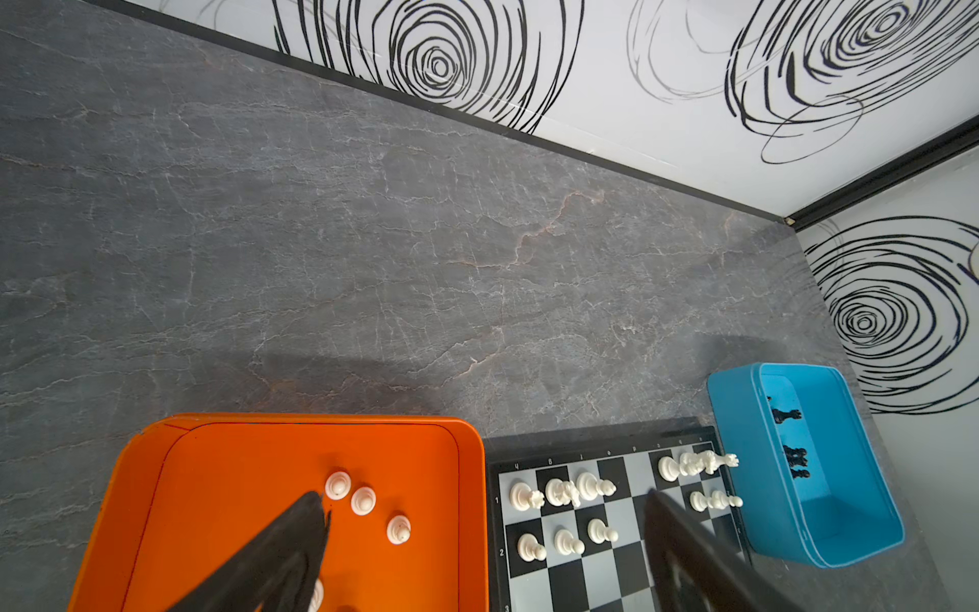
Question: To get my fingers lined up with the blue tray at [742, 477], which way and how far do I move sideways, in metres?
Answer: right by 0.281

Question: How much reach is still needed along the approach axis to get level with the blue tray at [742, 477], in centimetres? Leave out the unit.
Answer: 19.1

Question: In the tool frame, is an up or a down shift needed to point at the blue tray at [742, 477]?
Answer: down

